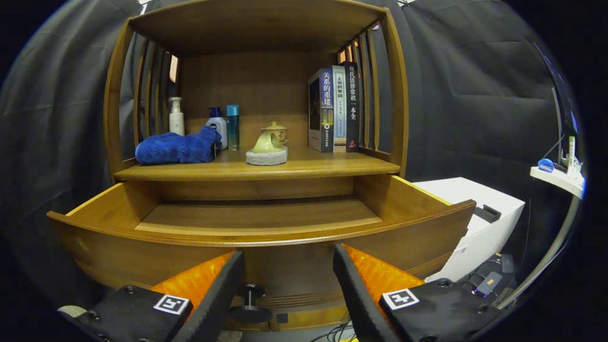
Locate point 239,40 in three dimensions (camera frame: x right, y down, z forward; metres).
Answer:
(-0.173, -0.423, 0.436)

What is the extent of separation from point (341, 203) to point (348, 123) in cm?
22.8

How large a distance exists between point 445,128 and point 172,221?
1398 millimetres

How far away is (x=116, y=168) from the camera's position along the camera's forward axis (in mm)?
266

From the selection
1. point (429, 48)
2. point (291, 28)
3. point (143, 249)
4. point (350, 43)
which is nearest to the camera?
point (143, 249)

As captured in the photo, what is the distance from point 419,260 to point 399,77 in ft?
1.104

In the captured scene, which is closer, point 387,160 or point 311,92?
point 387,160

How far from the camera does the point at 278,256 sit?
135 mm

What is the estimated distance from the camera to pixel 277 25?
0.364m

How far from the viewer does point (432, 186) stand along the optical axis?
0.629 meters

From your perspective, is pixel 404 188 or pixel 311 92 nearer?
pixel 404 188

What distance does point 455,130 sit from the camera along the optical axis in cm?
98.7

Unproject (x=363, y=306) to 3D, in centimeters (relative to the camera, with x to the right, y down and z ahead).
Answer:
(2.9, 7.2, 7.0)

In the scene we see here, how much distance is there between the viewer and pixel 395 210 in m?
0.332

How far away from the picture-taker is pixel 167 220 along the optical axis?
353mm

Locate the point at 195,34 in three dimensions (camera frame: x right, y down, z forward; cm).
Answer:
(-26.4, -39.6, 33.7)

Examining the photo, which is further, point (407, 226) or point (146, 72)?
point (146, 72)

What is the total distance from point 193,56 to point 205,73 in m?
0.088

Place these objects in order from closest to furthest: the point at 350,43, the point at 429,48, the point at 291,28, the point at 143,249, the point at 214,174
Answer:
the point at 143,249 → the point at 214,174 → the point at 291,28 → the point at 350,43 → the point at 429,48

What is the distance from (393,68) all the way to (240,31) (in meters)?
0.382

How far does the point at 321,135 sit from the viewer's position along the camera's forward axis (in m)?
0.497

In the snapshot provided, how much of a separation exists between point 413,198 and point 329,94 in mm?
332

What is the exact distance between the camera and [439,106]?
38.54 inches
